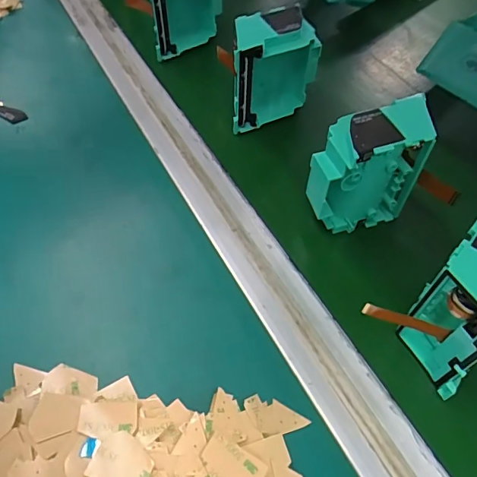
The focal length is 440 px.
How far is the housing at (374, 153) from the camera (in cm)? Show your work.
Endpoints: (306, 181), (435, 142)
Actual span: about 8.6 cm
Span in pixels = sqrt((435 - 306)^2 + (181 - 142)^2) = 135 px
Depth = focal length * actual span / span in pixels = 440 * 8.6 / 135 = 28.0 cm
